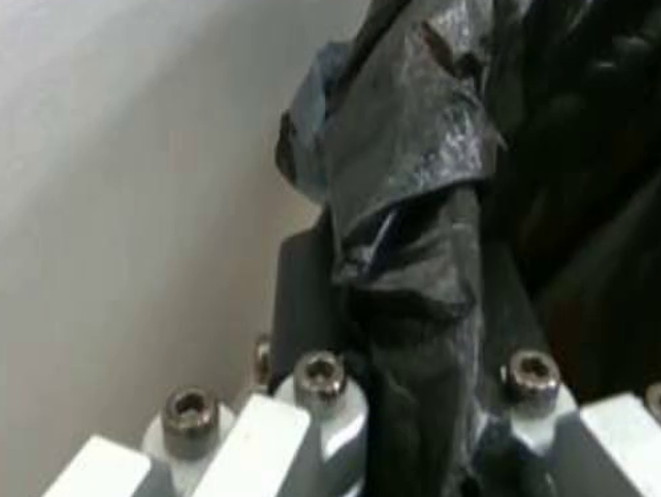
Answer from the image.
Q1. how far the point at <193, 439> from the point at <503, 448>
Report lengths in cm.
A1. around 4.5 cm

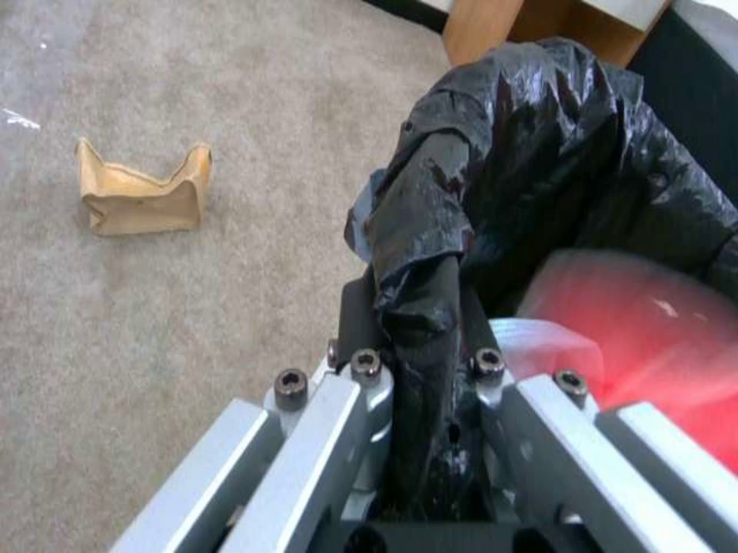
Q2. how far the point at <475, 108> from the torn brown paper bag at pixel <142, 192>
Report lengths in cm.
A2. around 47.6 cm

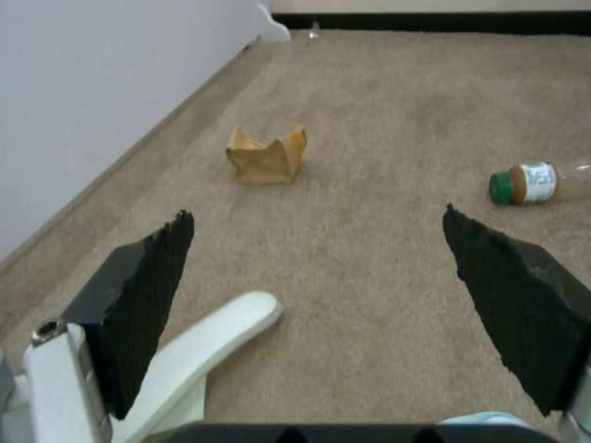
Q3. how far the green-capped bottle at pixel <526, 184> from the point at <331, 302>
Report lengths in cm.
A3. around 36.4 cm

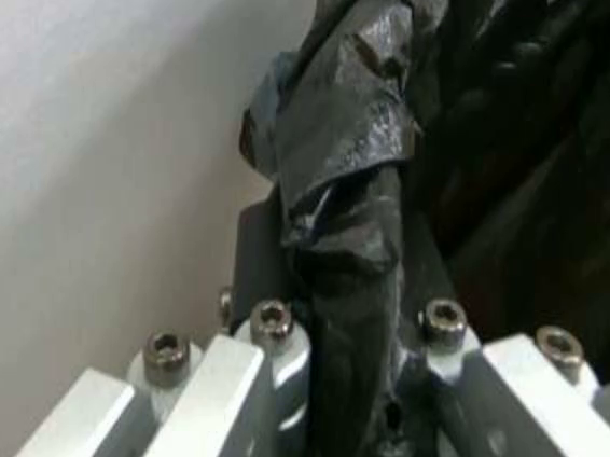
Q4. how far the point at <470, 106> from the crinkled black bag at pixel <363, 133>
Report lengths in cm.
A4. around 7.4 cm

